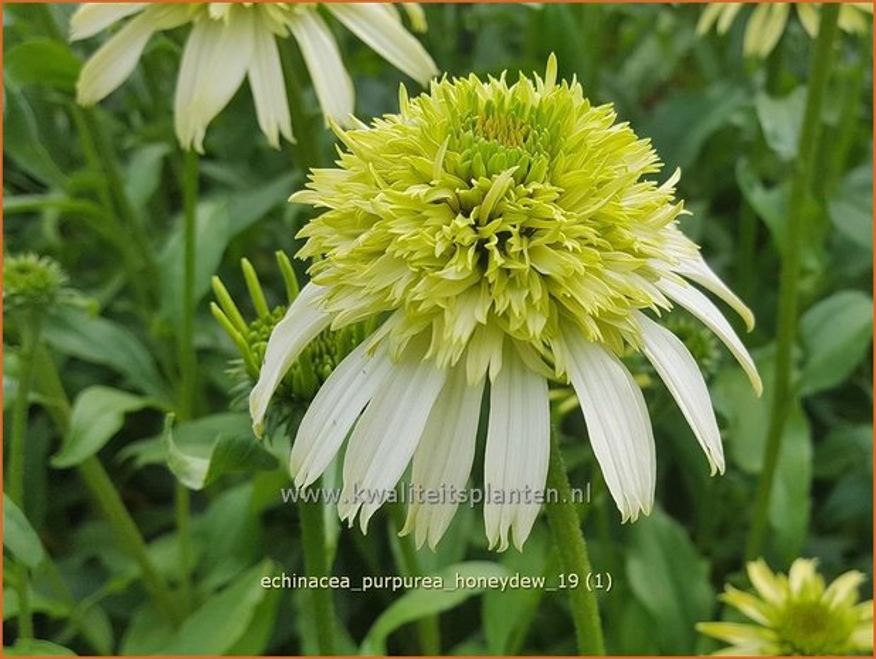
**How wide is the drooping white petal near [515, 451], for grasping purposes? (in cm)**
0.9 centimetres.

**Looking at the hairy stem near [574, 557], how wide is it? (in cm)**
0.4 centimetres.

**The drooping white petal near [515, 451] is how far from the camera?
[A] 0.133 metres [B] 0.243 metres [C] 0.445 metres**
B

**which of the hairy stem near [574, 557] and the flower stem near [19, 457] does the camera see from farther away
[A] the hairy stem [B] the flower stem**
B

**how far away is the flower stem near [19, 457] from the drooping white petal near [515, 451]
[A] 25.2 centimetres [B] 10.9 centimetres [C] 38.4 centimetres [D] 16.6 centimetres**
B

